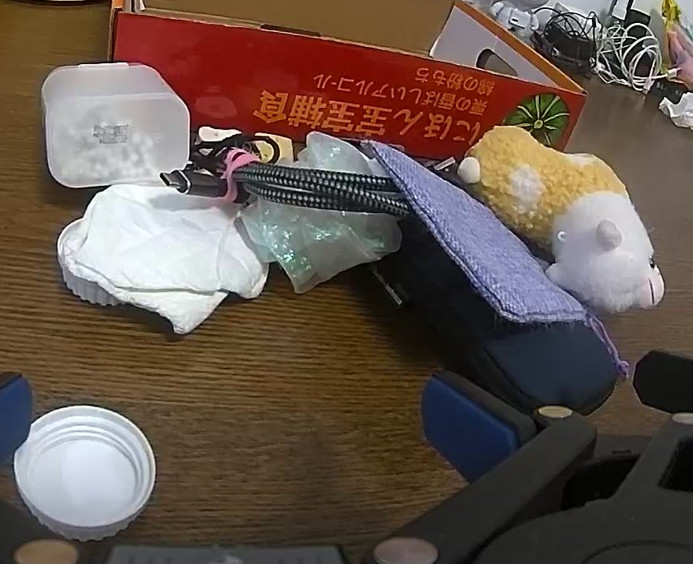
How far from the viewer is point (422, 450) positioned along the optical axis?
0.733 ft

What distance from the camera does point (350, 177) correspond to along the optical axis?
0.764ft

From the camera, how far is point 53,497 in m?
0.151

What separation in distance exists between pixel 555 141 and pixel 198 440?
1.131 ft

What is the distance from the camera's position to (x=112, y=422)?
170mm

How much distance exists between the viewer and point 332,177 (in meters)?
0.231

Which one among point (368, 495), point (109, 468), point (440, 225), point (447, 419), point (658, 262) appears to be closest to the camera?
point (447, 419)

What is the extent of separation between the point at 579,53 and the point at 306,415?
30.93 inches

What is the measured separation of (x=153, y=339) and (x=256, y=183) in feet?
0.238

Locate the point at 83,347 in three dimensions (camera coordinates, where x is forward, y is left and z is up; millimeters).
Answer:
(209, 95, -25)

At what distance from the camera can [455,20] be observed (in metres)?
0.564

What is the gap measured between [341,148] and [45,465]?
0.168 m

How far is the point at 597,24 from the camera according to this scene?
808 millimetres

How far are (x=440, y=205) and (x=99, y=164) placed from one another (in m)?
0.144

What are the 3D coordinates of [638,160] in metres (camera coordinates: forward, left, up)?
(0.570, -0.304, 0.114)

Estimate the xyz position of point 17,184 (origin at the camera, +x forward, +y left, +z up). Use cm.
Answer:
(26.4, 15.8, 4.6)

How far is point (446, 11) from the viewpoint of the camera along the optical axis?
0.569 m

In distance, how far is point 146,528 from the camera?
0.168 metres

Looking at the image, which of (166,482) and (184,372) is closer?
(166,482)

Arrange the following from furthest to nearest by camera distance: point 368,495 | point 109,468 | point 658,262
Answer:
1. point 658,262
2. point 368,495
3. point 109,468

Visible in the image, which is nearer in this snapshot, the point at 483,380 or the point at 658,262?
the point at 483,380

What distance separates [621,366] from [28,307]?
27.5 centimetres

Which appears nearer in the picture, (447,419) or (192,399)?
(447,419)
